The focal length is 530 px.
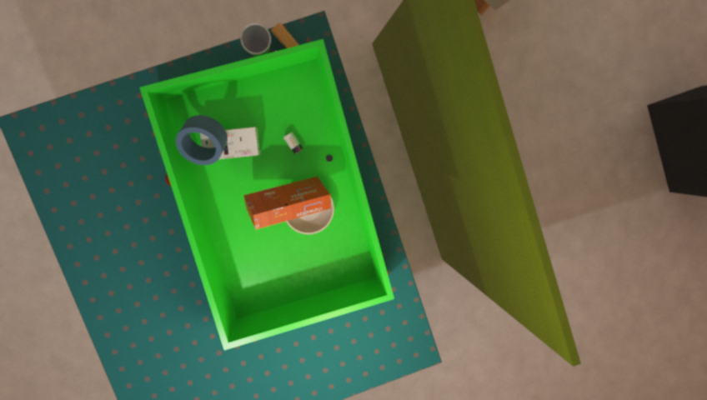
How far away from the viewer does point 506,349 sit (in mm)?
2426

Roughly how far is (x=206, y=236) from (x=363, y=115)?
3.758 ft

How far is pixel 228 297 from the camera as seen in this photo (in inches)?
52.11

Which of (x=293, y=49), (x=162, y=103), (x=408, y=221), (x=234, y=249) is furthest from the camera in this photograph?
(x=408, y=221)

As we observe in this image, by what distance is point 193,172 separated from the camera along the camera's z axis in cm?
129.8

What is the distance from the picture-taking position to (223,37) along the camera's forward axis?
215.5 cm

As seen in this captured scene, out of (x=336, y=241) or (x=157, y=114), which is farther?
(x=336, y=241)

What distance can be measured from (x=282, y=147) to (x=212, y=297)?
400 mm

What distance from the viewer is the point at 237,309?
1.345 m

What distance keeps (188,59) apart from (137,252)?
491mm

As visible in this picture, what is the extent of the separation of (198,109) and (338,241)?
0.474m

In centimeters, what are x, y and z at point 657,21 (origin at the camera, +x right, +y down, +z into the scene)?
(134.5, -79.2, 233.2)

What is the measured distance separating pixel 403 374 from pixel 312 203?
0.552 m

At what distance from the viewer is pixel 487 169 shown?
4.370 feet

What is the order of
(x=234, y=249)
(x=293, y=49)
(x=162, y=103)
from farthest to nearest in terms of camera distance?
(x=234, y=249)
(x=162, y=103)
(x=293, y=49)

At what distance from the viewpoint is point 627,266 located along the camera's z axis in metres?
2.442

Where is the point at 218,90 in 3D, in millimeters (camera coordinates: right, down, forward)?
(-330, -267, 1283)

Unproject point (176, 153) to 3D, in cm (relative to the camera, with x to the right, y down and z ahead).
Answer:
(-40.6, -10.6, 120.7)

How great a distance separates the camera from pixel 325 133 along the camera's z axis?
52.00 inches

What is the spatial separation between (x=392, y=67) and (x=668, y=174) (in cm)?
139.2

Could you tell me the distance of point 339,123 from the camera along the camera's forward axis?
1.171 meters

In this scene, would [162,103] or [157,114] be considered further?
[162,103]

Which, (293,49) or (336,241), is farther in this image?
(336,241)
